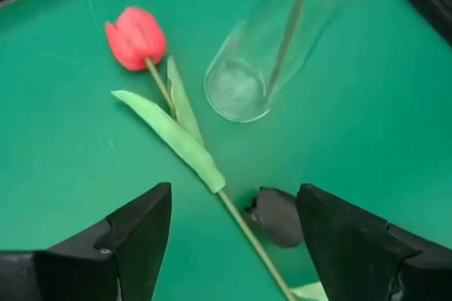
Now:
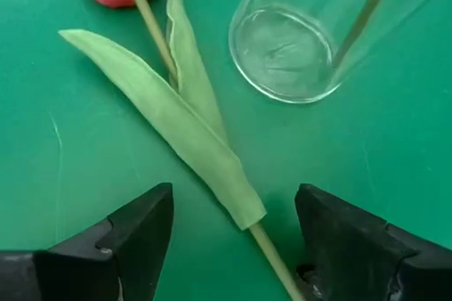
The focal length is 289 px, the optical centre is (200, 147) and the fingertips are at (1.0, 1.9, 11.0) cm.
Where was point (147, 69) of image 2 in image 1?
[157, 108]
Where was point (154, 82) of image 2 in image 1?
[162, 115]
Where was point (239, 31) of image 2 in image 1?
[210, 78]
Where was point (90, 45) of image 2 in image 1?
[128, 99]
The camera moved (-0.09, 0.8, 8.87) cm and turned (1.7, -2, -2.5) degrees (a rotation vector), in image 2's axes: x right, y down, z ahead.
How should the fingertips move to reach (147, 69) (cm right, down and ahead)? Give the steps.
In image 1: (157, 108)
Lens distortion: small
With the camera's turn undone = (157, 108) rotated by (-1.7, 2, 2.5) degrees = (169, 115)
Parallax in y = 115 - 69 = 46 px
Pixels from centre = 115 - 147 = -32 px
Depth = (focal length * move down - pixels from centre * move ahead) / parallax = (289 * 0.8 - (-32) * 8.87) / 46 = (231.2 - (-283.84)) / 46 = 515.04 / 46 = 11.2 cm
Right of the camera = (x - centre x) * depth / focal length = (147 - 200) * 11.2 / 289 = -2.1 cm
Down from the camera = (y - centre y) * depth / focal length = (69 - 147) * 11.2 / 289 = -3.0 cm
From the fingertips = (right, down, depth) - fingertips = (-2.1, -3.0, 11.2) - (1.0, 1.9, 11.0) = (-3.1, -4.9, 0.2) cm
If I closed now, would that point be between the fingertips? no
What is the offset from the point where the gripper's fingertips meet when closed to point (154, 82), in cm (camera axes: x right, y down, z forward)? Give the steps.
In image 1: (162, 115)
Lens distortion: small
With the camera's turn undone = (162, 115) rotated by (-1.7, 2, 2.5) degrees = (174, 122)
Parallax in y = 122 - 82 = 40 px
Pixels from centre = 122 - 147 = -25 px
Depth = (focal length * move down - pixels from centre * move ahead) / parallax = (289 * 0.8 - (-25) * 8.87) / 40 = (231.2 - (-221.75)) / 40 = 452.95 / 40 = 11.3 cm
Right of the camera = (x - centre x) * depth / focal length = (154 - 200) * 11.3 / 289 = -1.8 cm
Down from the camera = (y - centre y) * depth / focal length = (82 - 147) * 11.3 / 289 = -2.5 cm
From the fingertips = (right, down, depth) - fingertips = (-1.8, -2.5, 11.3) - (1.0, 1.9, 11.0) = (-2.8, -4.4, 0.3) cm
If I closed now, would that point be between the fingertips? no
